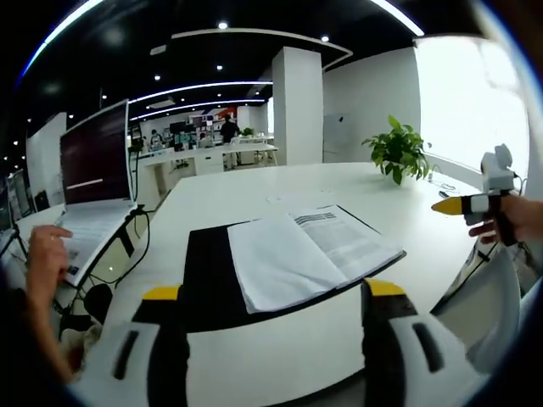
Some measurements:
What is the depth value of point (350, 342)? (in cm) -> 18.2 centimetres from the camera.
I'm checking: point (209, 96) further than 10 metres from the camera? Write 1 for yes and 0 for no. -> 0
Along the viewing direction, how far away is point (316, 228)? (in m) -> Depth: 0.454 metres.
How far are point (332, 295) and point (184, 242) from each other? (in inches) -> Around 14.8 inches.
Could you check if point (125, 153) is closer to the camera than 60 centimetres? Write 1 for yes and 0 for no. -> 1
